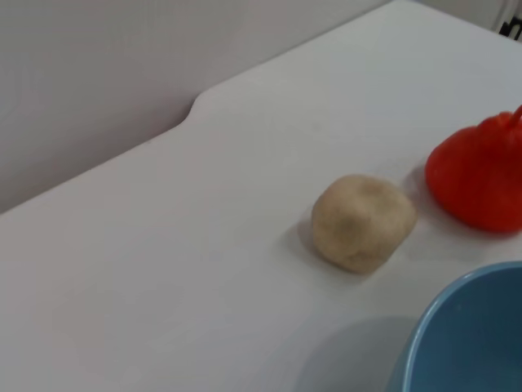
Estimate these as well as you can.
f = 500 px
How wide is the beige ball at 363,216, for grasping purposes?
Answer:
The true width of the beige ball at 363,216 is 5.3 cm.
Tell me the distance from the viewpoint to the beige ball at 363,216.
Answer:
The depth of the beige ball at 363,216 is 28.7 cm.
